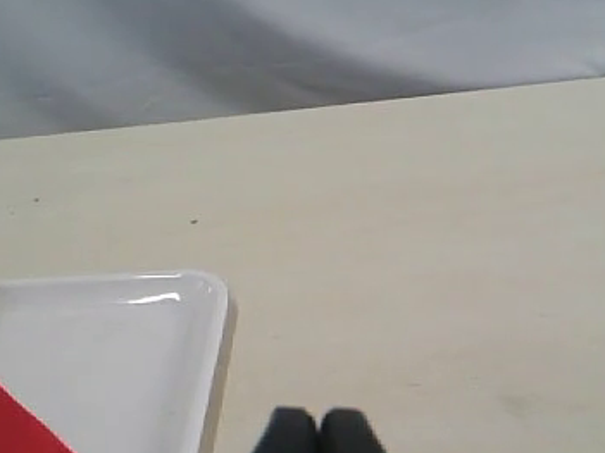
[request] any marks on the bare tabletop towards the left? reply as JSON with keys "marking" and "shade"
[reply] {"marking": "a few small specks", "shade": "dark"}
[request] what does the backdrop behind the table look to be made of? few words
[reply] Fabric or plastic sheeting
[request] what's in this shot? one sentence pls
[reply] A pale tabletop with a shiny white tray at the left, something red at the bottom-left corner, dark gripper tips at the bottom edge and a greyish sheet behind.
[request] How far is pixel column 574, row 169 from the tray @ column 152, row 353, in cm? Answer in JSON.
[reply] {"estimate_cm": 30.7}
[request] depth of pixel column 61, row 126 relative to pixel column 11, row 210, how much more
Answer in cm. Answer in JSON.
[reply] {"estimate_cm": 69.3}
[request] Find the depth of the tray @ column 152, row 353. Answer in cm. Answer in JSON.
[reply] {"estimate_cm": 43.5}
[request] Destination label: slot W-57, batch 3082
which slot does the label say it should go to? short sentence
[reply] It should go to slot W-57.
